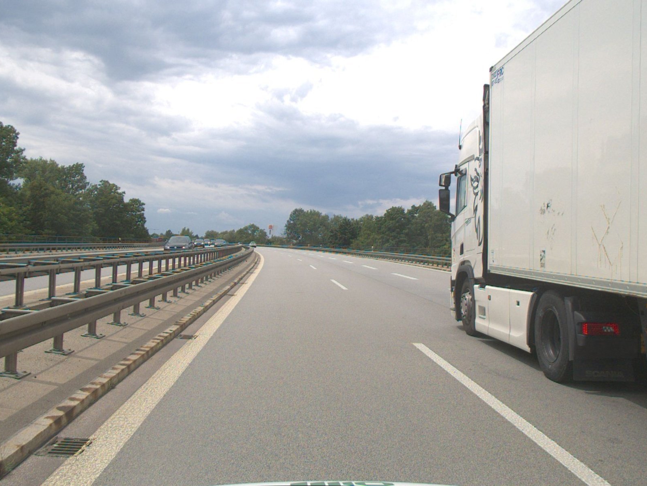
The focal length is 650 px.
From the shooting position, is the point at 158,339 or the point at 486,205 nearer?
the point at 158,339

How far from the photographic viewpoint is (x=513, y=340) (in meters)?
9.02

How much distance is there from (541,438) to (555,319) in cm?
254

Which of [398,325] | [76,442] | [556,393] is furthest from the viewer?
[398,325]

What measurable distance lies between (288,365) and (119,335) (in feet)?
9.14

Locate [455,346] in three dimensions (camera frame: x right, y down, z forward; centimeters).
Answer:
(201, 150, 998)

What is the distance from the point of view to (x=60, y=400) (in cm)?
575

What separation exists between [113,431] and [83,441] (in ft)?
0.94

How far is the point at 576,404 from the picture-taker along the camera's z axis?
6352 millimetres

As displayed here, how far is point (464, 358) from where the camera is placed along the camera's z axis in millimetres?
8845

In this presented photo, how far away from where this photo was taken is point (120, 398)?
639 centimetres

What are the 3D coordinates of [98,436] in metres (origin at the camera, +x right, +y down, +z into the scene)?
(-1.79, 1.46, 5.15)

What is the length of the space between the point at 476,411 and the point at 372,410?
3.31ft

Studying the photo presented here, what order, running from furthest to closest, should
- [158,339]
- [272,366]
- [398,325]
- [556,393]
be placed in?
1. [398,325]
2. [158,339]
3. [272,366]
4. [556,393]

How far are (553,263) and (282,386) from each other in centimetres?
340

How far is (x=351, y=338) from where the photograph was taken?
1059 cm

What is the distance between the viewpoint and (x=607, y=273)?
6.32 metres

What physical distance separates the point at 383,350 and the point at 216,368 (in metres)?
2.62

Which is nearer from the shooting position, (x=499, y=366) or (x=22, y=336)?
(x=22, y=336)

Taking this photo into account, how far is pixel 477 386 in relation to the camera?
714 centimetres

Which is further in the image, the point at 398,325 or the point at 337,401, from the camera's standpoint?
the point at 398,325

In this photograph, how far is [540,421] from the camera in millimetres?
5912

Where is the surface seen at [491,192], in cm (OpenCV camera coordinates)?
(263, -75, 1029)
